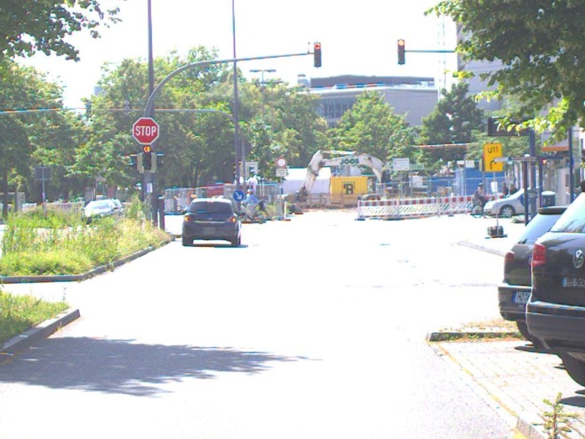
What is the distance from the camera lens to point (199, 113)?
76068mm

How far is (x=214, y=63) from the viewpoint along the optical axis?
253 feet

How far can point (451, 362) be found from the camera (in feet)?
66.4

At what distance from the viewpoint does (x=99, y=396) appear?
17101mm

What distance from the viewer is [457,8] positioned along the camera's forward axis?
88.5 ft

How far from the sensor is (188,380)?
18.7 m

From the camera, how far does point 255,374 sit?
63.2ft

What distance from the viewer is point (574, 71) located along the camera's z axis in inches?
1008

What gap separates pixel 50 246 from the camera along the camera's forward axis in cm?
4255
